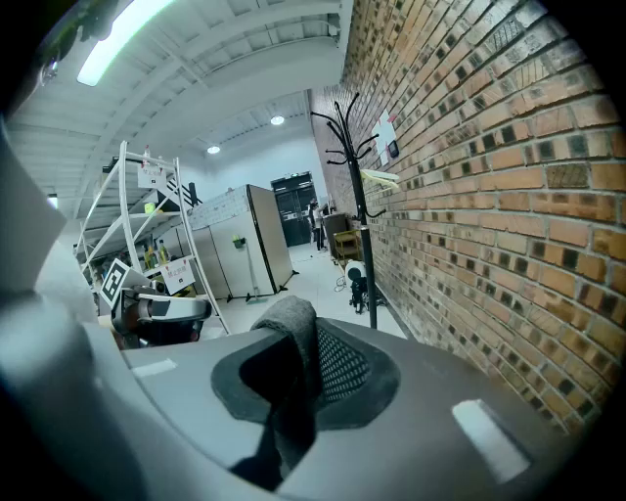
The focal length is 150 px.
Operator: Any padded strap in view?
Robot: yes
